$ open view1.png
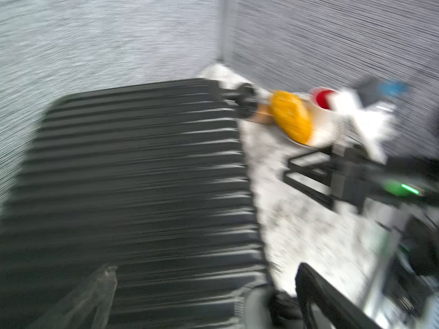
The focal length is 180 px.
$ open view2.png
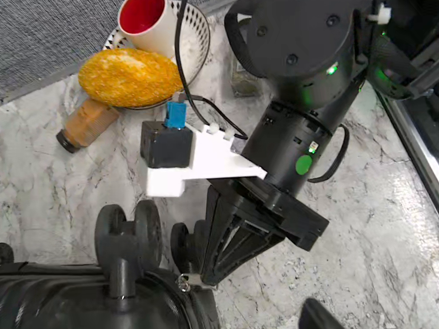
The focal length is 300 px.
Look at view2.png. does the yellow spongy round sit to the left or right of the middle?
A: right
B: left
B
